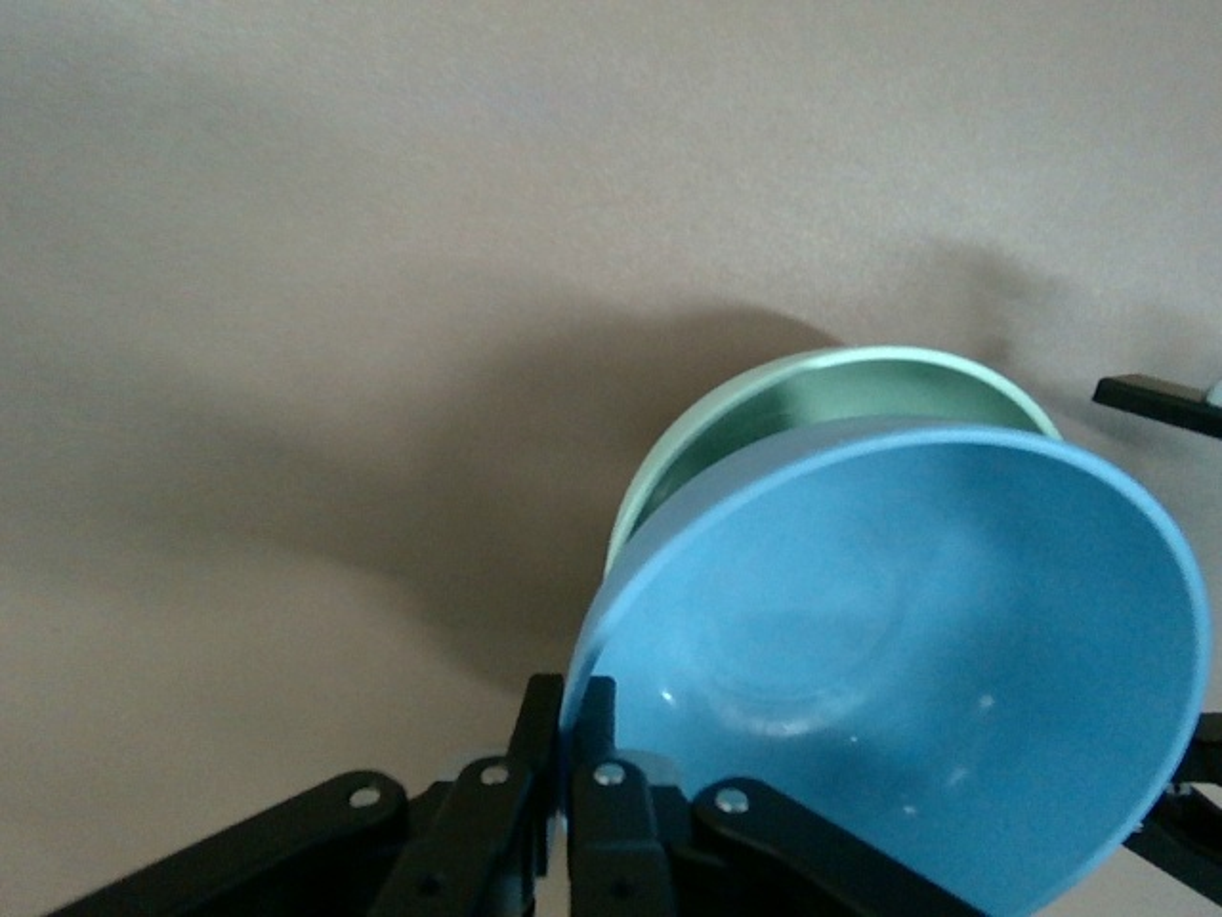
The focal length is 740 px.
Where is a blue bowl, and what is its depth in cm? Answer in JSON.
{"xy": [927, 625], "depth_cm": 18.5}
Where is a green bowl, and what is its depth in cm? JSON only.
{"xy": [804, 390], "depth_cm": 18.8}
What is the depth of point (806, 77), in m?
0.201
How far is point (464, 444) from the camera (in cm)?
22.3
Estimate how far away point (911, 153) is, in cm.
21.1
